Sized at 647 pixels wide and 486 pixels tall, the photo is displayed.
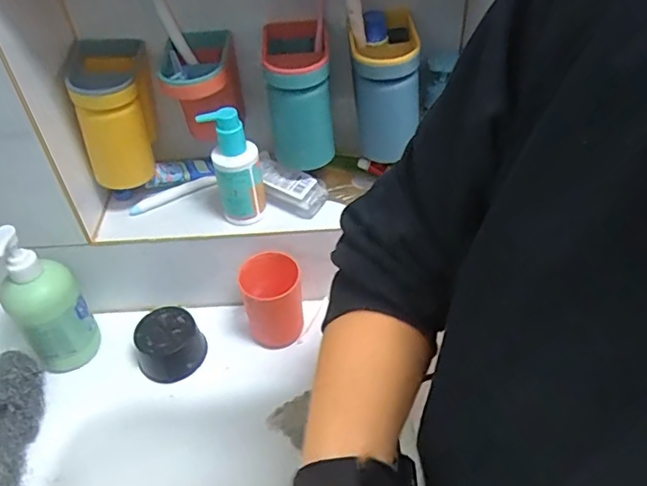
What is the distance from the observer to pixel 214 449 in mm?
617

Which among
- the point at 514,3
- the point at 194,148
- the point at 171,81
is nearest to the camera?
the point at 514,3

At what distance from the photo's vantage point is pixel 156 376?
1.932ft

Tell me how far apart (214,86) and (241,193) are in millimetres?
112

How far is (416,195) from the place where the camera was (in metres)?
0.311

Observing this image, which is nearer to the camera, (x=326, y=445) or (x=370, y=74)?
(x=326, y=445)

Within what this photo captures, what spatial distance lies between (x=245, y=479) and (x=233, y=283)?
229 millimetres

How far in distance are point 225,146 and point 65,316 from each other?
243 mm

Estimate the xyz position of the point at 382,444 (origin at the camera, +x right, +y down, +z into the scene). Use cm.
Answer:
(3.4, 11.6, 30.8)

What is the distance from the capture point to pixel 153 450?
60.5 centimetres

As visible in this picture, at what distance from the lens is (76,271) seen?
62.2 centimetres

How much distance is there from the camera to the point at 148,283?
2.095 feet

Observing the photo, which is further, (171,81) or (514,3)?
(171,81)

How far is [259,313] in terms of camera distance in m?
0.589

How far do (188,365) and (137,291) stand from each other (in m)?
0.120

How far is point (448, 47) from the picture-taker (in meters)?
0.599

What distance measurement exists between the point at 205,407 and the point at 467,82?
18.47 inches

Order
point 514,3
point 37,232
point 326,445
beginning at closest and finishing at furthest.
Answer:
1. point 514,3
2. point 326,445
3. point 37,232

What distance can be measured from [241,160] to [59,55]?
9.58 inches

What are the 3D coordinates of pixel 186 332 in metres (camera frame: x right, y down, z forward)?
(-0.151, 0.099, 0.592)

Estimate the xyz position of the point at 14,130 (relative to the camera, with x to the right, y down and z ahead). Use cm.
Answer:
(-28.9, -10.5, 50.2)

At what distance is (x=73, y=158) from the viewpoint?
0.592 m

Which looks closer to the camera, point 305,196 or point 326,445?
point 326,445
